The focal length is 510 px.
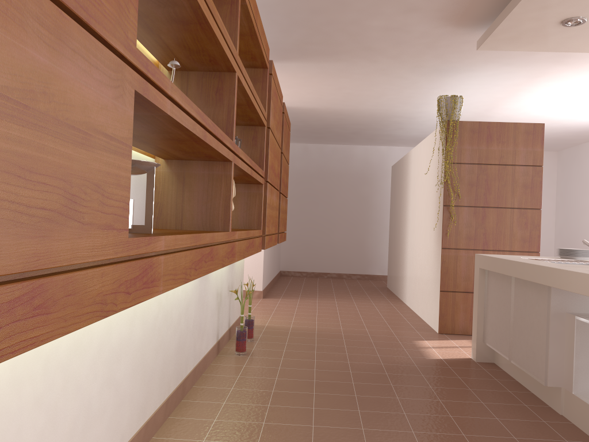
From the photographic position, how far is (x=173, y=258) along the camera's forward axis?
3.92 ft

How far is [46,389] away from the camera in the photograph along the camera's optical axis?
1.36 metres

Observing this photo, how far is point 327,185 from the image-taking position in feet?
31.3

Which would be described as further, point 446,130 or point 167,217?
point 446,130

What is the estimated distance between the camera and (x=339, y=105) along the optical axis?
6433mm

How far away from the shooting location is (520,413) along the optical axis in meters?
2.74

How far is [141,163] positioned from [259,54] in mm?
1737

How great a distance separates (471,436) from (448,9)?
274cm

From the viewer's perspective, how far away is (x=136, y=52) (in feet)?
2.99

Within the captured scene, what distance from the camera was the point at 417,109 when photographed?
651 centimetres

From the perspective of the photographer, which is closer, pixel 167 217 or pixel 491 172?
pixel 167 217

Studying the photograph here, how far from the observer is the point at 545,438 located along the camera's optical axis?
7.91ft

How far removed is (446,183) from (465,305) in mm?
1152

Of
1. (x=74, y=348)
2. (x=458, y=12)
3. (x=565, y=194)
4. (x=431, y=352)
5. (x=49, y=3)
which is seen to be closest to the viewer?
(x=49, y=3)

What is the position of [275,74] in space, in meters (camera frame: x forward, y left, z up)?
(3.42, 0.13, 0.98)

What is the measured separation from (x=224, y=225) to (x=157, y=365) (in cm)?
82

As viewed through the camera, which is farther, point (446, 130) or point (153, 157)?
point (446, 130)

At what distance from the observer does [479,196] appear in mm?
4762

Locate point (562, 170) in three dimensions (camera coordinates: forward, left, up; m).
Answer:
(9.11, -4.79, 0.90)

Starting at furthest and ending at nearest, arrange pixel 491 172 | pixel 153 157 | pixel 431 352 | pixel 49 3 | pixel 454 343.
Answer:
pixel 491 172 → pixel 454 343 → pixel 431 352 → pixel 153 157 → pixel 49 3

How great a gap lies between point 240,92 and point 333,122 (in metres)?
5.42

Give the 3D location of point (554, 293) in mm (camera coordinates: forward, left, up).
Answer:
(2749, -1403, -389)

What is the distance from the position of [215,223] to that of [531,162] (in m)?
3.80
